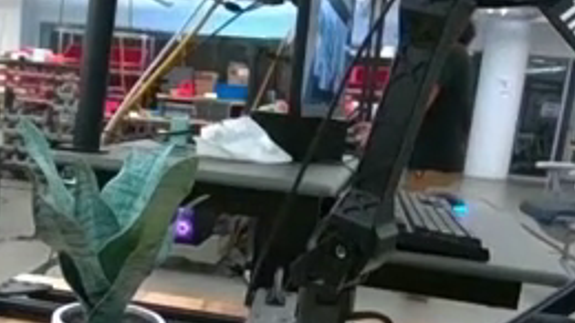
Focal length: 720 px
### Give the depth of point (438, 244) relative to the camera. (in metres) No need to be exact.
1.12 m

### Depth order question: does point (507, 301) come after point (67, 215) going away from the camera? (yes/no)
yes

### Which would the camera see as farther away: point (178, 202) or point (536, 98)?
point (536, 98)

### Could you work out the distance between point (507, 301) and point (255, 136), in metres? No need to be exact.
0.53 m

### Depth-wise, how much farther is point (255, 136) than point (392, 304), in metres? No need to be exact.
0.28 m

